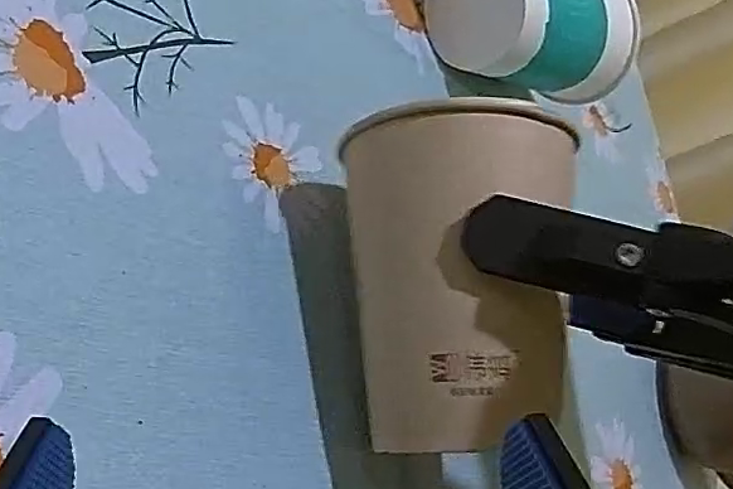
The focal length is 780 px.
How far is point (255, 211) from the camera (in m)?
0.22
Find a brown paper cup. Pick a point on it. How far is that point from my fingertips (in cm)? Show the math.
Where the fingertips would meet: pixel (291, 437), depth ≈ 13.1 cm
Brown paper cup: pixel (466, 354), depth ≈ 18.6 cm
Forward = object depth - fingertip depth = 18.6 - 13.1 = 5.5 cm
Right of the fingertips ≈ 4.3 cm
Down from the fingertips ≈ -0.5 cm
Distance = √(forward² + right² + down²) = √(5.5² + 4.3² + (-0.5)²) = 7.0 cm
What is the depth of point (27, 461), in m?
0.10
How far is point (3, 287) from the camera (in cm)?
15.6
